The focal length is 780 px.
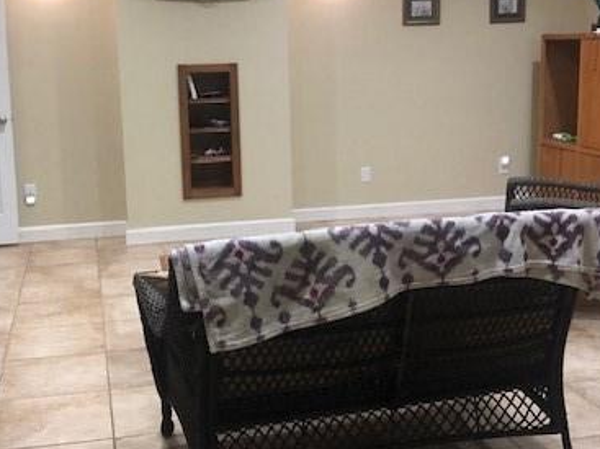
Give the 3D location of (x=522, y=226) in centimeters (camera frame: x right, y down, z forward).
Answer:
(60, 0, 216)

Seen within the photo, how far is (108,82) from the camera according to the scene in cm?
566

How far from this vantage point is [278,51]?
5.57 metres

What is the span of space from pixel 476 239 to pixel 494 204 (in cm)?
462

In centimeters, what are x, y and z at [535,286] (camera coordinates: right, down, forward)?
(69, 18, 233)

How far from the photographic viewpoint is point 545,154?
612 cm

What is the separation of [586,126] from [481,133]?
1.07m

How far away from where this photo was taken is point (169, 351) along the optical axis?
8.18ft

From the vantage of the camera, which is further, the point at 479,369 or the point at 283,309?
the point at 479,369

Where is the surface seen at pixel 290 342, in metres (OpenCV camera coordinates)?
(-0.03, 0.32, 2.16)

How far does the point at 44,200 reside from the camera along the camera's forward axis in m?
5.75

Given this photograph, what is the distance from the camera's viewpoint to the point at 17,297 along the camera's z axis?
4.48 m

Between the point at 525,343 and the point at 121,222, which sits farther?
the point at 121,222

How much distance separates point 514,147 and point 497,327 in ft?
14.6

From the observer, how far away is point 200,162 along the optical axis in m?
5.69

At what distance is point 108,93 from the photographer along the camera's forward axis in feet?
18.6

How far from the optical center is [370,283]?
6.78 feet

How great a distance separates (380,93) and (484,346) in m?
4.07

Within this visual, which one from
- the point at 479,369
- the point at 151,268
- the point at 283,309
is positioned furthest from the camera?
the point at 151,268

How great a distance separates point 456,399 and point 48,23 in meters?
4.27

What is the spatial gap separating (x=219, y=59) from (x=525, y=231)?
3.72m

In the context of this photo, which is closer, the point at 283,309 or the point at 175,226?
the point at 283,309

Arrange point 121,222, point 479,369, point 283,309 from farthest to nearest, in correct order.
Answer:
point 121,222 > point 479,369 > point 283,309
